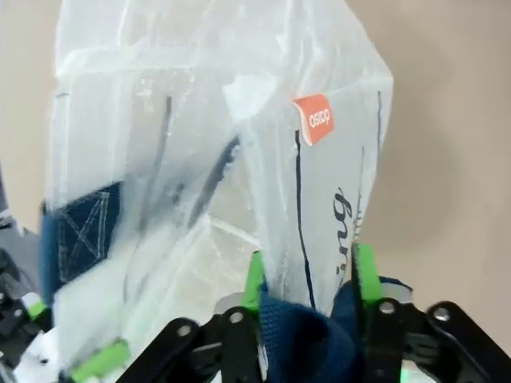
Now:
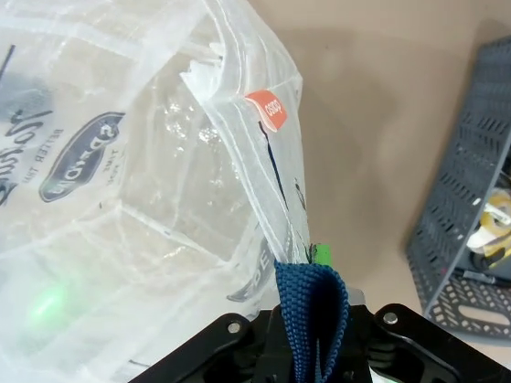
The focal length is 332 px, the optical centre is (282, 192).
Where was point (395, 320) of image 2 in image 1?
on the gripper
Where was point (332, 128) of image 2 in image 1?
[425, 171]
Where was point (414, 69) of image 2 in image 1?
[506, 107]
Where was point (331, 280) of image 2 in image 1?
on the gripper
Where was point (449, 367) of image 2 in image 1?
on the gripper
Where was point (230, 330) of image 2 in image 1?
on the gripper
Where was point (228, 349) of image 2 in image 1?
on the gripper
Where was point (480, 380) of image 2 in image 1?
on the gripper
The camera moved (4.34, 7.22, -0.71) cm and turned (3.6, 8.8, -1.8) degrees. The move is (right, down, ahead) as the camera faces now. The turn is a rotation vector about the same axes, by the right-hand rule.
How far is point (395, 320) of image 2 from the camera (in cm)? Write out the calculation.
Match in image 1: it moves with the camera, so can't triangulate
Estimated depth ~ 9.4 cm
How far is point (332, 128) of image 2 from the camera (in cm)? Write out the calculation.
Match in image 1: (425, 171)
Lens distortion: too large to triangulate
Estimated depth ~ 34.9 cm
